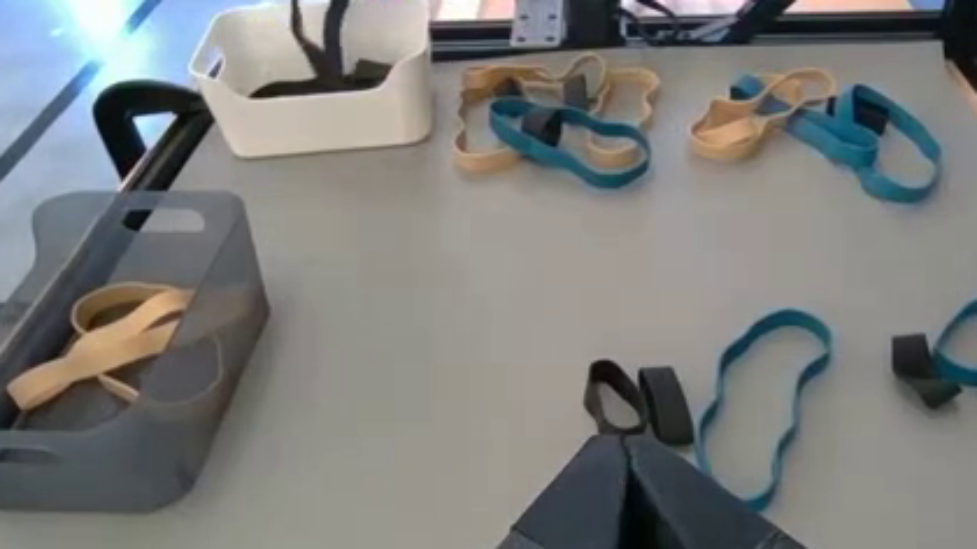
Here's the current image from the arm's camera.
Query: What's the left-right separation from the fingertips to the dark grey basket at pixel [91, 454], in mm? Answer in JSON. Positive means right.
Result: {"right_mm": -234}
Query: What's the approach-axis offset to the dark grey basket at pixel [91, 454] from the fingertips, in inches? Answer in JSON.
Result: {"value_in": 8.9}
